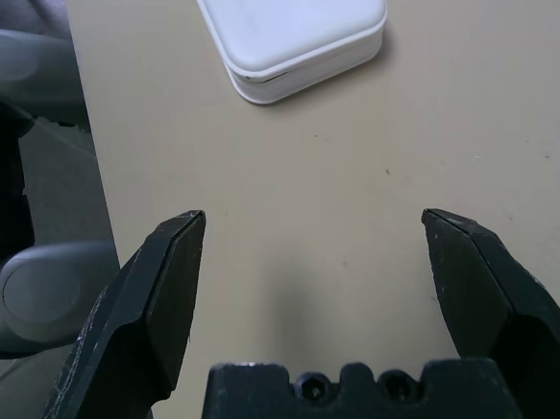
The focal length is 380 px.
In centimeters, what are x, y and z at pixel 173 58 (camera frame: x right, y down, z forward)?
(-6.1, -8.7, 21.4)

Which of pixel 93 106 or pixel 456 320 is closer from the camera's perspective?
pixel 456 320

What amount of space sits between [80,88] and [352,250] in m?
0.38

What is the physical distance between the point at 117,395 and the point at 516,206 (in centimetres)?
18.2

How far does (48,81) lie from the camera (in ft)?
1.28

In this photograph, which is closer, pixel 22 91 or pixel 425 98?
pixel 425 98

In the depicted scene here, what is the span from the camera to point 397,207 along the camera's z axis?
0.602 ft

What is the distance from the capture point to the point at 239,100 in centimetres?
20.4

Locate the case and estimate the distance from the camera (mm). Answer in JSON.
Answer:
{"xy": [291, 25], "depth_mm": 189}

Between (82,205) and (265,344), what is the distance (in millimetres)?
1026

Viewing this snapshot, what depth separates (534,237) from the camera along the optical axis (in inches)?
6.83

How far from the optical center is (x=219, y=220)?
190 mm

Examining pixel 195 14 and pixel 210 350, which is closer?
pixel 210 350

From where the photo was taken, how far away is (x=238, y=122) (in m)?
0.20

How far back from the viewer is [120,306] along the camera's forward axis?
0.254ft

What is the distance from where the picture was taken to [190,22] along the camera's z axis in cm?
21.8

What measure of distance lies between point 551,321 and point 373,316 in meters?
0.10

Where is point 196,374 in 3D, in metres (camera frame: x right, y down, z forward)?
(-0.038, 0.076, 0.174)
